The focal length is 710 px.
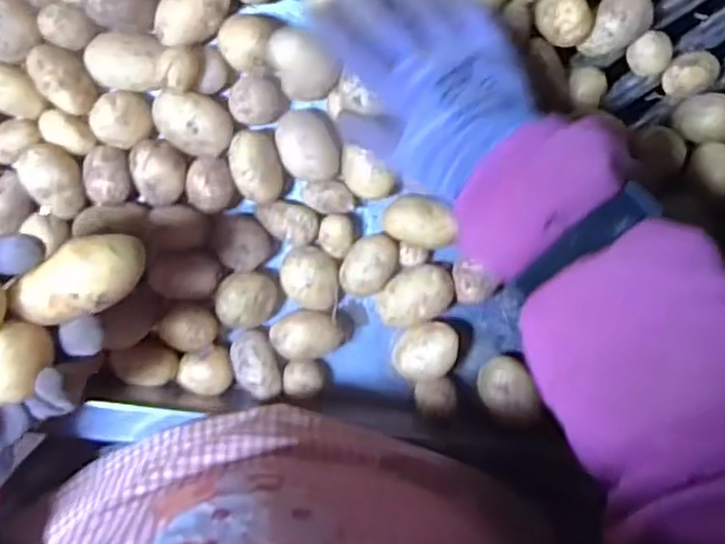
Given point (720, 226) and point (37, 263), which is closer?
point (37, 263)

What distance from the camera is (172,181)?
1.470 ft

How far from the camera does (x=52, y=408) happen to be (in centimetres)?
38.8

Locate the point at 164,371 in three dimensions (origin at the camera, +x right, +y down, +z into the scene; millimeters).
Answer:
(-130, 65, 469)

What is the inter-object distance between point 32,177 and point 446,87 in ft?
0.832

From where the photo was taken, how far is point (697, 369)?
0.296 meters

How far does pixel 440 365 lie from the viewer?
1.547ft

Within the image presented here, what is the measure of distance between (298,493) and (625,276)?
17.1 centimetres

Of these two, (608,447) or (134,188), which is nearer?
(608,447)

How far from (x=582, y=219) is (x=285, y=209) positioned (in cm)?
20.1

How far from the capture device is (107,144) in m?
0.446

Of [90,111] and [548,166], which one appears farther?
[90,111]

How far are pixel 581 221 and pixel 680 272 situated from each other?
1.97 inches

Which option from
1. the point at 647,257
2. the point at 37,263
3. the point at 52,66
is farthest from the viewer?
the point at 52,66

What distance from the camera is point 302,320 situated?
465 mm

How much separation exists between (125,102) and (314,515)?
28.8cm

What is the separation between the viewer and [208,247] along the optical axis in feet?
1.519

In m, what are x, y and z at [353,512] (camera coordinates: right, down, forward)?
(-0.004, 0.098, 0.294)

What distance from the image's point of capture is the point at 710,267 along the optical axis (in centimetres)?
31.2

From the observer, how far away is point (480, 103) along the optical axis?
374 mm

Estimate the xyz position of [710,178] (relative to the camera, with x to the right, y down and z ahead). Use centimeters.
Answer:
(23.4, -6.3, 47.5)

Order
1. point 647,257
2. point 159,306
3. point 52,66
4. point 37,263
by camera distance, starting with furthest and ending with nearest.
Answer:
point 159,306 → point 52,66 → point 37,263 → point 647,257

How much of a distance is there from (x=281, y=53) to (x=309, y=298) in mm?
157
